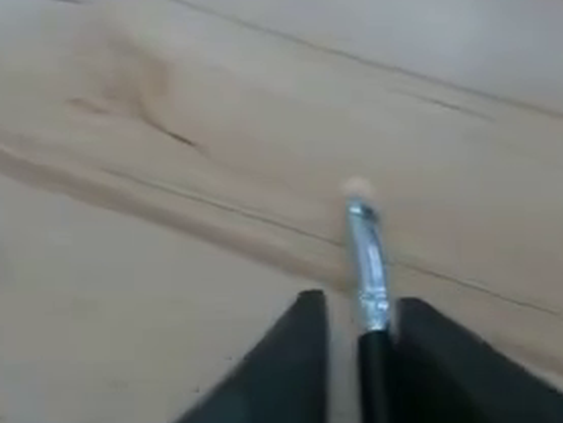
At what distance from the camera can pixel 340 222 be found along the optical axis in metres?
0.110

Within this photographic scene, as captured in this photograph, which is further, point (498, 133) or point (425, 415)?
point (498, 133)

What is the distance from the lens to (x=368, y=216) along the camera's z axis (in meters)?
0.112

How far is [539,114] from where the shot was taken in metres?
0.139

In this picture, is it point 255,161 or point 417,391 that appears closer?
point 417,391

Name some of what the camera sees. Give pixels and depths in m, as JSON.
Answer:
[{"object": "thin brush", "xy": [362, 269], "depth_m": 0.104}]

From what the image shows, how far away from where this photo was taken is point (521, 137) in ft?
0.438

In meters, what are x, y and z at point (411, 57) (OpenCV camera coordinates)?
(0.029, -0.035, 0.148)

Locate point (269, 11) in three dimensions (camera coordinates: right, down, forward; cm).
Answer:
(-0.3, -4.6, 15.2)

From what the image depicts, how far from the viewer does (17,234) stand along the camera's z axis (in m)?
0.107

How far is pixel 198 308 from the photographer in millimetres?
99

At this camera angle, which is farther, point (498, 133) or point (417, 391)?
point (498, 133)

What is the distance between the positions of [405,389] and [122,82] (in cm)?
8.1

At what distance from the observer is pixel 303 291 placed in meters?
0.104

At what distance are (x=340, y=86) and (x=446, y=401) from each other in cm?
7.6

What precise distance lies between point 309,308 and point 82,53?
77 millimetres

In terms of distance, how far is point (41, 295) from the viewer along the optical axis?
0.328ft
